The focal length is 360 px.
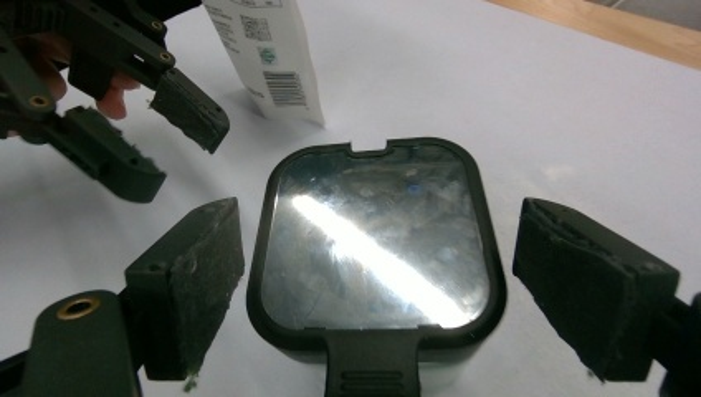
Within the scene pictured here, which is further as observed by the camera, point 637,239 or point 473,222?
point 637,239

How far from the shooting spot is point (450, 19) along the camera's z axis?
1.085ft

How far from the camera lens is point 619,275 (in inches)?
2.50

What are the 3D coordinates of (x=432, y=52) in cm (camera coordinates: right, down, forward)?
(7.1, -12.5, 30.4)

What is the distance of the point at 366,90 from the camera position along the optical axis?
286 mm

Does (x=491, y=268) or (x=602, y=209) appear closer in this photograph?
(x=491, y=268)

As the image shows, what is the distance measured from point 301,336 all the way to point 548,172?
186mm

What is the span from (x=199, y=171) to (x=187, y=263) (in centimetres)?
20.7

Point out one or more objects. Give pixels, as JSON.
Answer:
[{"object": "dark lid", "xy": [376, 240]}]

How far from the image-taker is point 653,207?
0.630 feet

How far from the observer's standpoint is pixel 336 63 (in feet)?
1.024

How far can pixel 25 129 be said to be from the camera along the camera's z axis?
0.139 metres

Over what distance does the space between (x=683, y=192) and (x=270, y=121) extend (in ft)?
0.867

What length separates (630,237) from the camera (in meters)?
0.184

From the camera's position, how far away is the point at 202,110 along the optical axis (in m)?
0.186

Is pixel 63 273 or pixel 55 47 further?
pixel 63 273

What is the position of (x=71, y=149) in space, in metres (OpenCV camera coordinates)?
(-0.110, -0.020, 0.141)

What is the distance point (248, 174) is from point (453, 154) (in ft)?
0.539
